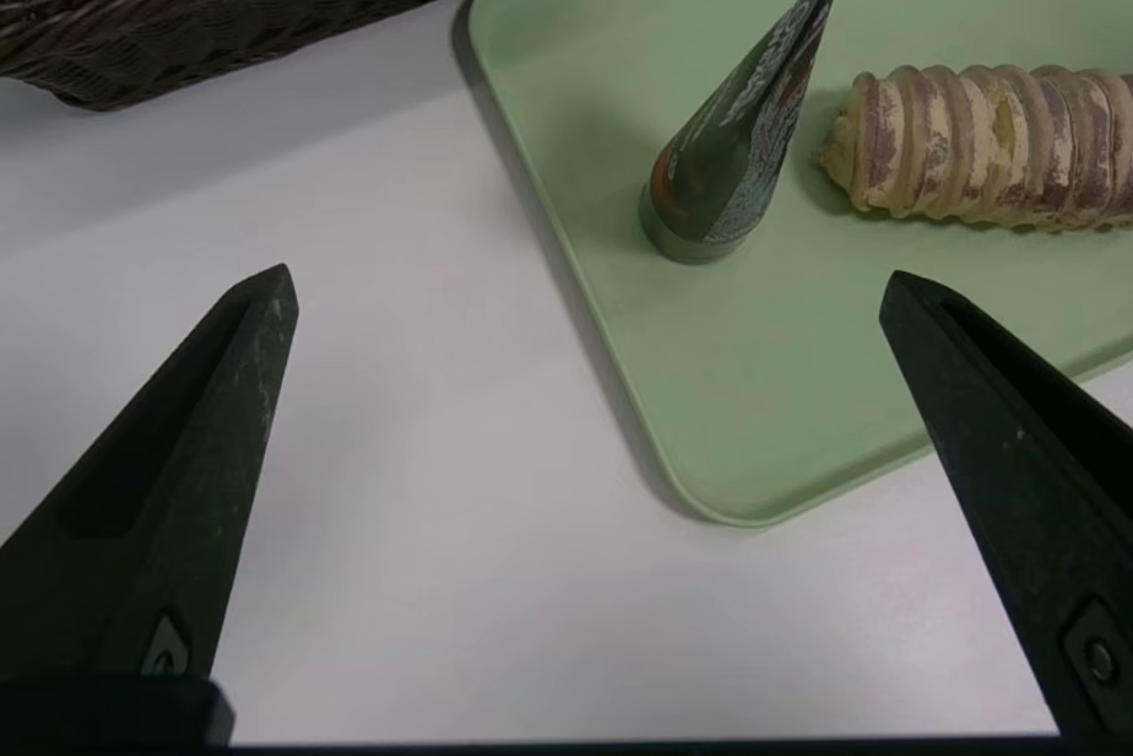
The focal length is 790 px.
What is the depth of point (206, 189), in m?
0.338
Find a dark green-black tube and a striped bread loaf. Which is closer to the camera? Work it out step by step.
Dark green-black tube: pixel (740, 141), depth ≈ 23.1 cm
Striped bread loaf: pixel (1010, 147), depth ≈ 31.2 cm
Compare the depths: 23.1 < 31.2
Closer to the camera: dark green-black tube
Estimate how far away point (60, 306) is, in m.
0.321
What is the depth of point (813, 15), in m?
0.229
